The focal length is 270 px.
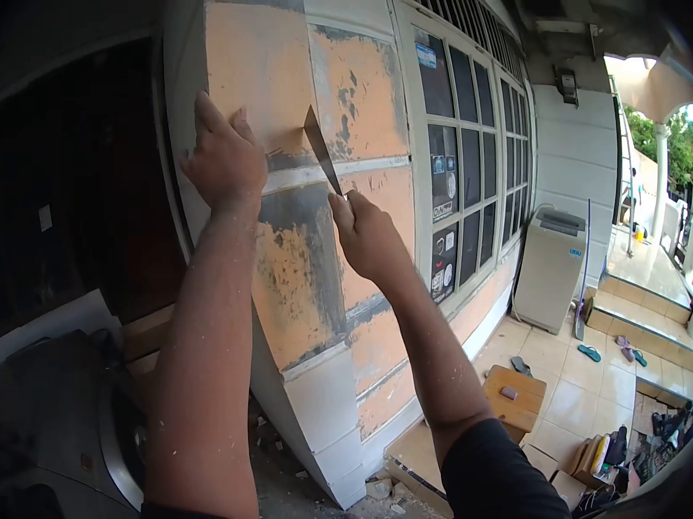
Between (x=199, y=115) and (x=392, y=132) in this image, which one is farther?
(x=392, y=132)

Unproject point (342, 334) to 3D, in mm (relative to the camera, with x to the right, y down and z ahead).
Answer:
(-7, 146, 503)

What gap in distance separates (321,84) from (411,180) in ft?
1.106

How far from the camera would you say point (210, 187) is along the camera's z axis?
0.262 metres

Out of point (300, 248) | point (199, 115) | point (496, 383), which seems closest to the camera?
point (199, 115)

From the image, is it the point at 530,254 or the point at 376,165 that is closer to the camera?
the point at 376,165

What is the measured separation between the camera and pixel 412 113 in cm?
59.7

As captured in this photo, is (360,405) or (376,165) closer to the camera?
(376,165)

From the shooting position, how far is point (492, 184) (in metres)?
1.116

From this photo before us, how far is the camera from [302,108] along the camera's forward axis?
0.331m

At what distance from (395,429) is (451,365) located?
1004mm

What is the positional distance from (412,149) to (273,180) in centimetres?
42.6

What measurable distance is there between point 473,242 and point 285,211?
0.959m

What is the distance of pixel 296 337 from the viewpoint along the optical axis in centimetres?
43.7

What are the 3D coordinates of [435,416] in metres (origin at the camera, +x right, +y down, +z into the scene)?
(0.127, 0.219, 0.308)

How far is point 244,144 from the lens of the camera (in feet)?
0.879

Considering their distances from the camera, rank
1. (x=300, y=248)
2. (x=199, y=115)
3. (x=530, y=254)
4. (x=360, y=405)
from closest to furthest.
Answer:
(x=199, y=115) → (x=300, y=248) → (x=360, y=405) → (x=530, y=254)

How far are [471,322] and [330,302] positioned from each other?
1118 millimetres

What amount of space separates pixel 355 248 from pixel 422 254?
1.685 ft

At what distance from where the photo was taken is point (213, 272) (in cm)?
20.8

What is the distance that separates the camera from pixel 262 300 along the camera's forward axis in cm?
38.0

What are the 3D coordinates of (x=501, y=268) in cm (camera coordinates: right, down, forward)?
(98.4, 5.9, 147.7)

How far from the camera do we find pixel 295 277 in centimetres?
40.4
